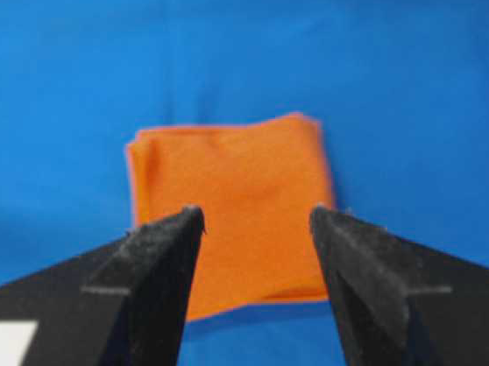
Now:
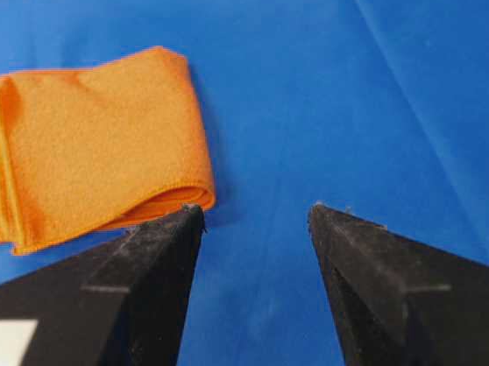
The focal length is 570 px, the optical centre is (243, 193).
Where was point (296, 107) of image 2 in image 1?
[426, 194]
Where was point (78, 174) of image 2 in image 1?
[214, 249]
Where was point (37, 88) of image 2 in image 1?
[177, 151]
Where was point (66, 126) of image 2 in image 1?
[203, 195]
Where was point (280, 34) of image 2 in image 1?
[414, 105]
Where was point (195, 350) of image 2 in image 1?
out of view
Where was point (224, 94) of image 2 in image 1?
[354, 170]
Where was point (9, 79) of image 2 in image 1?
[152, 139]
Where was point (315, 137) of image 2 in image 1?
[443, 232]
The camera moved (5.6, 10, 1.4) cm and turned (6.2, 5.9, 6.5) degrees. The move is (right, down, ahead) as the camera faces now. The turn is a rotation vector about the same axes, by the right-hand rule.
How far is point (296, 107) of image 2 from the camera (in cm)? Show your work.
Match in image 1: (426, 194)
Lens distortion: small
Without the rotation = (426, 194) rotated by (-6.2, -5.9, -6.5) degrees = (366, 238)
Parallax in y = 238 − 107 = 131 px
Pixels from centre = 238 − 193 = 45 px
Depth = (focal length × move down − pixels from centre × move ahead) ÷ parallax = (570 × 10 − 45 × 1.4) ÷ 131 = (5700 − 63) ÷ 131 = 5637 ÷ 131 = 43.0 cm
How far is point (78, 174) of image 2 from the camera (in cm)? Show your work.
Match in image 1: (214, 249)
Lens distortion: small
Without the rotation = (214, 249) rotated by (-6.2, -5.9, -6.5) degrees = (164, 319)
Parallax in y = 319 − 174 = 145 px
Pixels from centre = 319 − 193 = 126 px
Depth = (focal length × move down − pixels from centre × move ahead) ÷ parallax = (570 × 10 − 126 × 1.4) ÷ 145 = (5700 − 176.4) ÷ 145 = 5523.6 ÷ 145 = 38.1 cm
